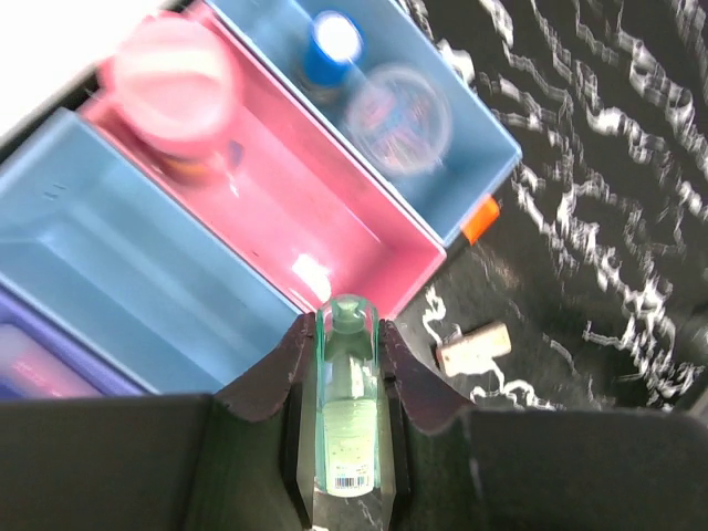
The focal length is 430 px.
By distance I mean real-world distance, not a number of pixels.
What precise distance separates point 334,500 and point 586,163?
31.9cm

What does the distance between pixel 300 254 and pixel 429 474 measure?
0.233 m

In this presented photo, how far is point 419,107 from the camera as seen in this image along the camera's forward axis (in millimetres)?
248

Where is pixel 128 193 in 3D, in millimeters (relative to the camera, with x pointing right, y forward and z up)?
(-133, 251, 45)

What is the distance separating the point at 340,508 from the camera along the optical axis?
0.302 meters

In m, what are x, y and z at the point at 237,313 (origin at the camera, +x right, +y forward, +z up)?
(-0.074, 0.272, -0.028)

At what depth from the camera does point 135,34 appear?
0.136 metres

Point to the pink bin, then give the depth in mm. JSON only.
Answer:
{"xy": [344, 237], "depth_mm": 287}

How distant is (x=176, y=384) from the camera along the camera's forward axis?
0.225 m

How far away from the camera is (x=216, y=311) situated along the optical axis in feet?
0.880

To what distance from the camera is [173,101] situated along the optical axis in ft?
0.459

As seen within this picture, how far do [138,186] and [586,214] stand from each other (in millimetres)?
325

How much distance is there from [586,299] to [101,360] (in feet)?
1.125

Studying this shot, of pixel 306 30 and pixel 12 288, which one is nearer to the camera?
pixel 12 288

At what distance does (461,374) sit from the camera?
321 mm

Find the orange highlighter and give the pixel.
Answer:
(481, 219)

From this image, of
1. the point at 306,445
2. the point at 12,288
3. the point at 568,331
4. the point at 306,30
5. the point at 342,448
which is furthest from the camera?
the point at 568,331

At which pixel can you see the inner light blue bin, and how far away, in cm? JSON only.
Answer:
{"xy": [134, 278], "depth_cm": 25.5}

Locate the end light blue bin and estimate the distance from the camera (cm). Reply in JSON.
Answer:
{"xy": [476, 166], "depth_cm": 26.6}

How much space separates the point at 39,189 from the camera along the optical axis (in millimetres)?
203

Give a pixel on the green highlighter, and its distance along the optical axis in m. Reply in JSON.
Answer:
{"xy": [352, 415], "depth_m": 0.143}

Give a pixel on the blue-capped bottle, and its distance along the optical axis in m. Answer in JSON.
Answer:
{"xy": [333, 45], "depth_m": 0.214}

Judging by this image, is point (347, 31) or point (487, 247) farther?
point (487, 247)
